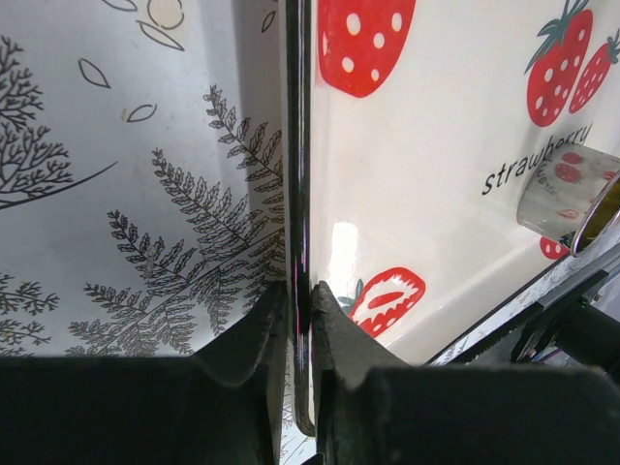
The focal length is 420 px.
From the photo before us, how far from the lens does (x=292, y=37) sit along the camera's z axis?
3.95 inches

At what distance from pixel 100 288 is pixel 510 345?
1.345 feet

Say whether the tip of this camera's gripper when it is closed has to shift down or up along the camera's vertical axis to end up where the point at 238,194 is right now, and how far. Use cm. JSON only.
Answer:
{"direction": "up", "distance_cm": 3.1}

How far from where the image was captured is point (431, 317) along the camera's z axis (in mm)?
245

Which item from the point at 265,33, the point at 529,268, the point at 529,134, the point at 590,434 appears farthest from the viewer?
the point at 529,268

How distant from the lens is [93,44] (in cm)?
7.8

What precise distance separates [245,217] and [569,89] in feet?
0.599

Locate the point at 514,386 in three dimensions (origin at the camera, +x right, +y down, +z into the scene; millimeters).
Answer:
(16, 12, 33)

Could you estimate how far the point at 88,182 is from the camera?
0.091m

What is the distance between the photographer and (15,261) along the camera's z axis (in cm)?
8.9

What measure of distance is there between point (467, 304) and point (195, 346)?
19.5 cm

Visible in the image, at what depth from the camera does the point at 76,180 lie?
8.8 cm

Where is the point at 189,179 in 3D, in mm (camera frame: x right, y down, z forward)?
(-31, -13, 106)

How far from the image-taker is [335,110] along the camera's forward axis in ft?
0.395

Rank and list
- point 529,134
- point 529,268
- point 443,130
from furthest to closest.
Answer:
point 529,268
point 529,134
point 443,130

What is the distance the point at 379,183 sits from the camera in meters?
0.150

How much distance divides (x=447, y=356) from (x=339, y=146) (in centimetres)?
23.6

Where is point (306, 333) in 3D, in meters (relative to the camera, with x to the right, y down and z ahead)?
(-0.001, 0.035, 0.144)

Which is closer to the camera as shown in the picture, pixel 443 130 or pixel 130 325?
pixel 130 325

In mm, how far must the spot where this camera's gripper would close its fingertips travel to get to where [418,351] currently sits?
139

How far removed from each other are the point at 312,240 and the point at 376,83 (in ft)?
0.177

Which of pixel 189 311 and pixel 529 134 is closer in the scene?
pixel 189 311

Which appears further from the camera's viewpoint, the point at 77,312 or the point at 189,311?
the point at 189,311

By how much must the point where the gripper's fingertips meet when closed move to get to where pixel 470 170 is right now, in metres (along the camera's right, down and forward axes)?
(0.076, -0.048, 0.038)

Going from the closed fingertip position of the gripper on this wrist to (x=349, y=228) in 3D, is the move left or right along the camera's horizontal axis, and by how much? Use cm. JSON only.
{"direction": "right", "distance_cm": 1.9}

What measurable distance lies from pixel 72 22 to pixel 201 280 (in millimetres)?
74

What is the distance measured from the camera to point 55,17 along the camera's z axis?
7.3 centimetres
